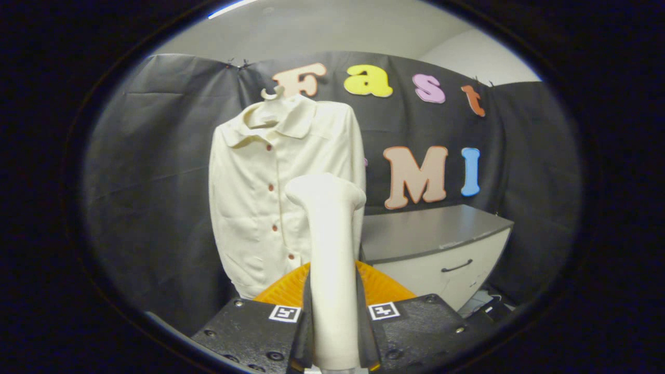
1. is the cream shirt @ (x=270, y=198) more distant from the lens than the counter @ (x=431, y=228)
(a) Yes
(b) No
b
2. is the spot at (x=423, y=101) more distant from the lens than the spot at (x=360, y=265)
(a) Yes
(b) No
a
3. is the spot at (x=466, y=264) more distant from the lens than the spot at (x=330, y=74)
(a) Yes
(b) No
b
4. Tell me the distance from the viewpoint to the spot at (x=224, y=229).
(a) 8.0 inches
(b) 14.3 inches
b
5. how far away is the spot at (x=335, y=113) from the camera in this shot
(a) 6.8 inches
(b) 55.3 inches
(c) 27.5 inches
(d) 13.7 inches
d
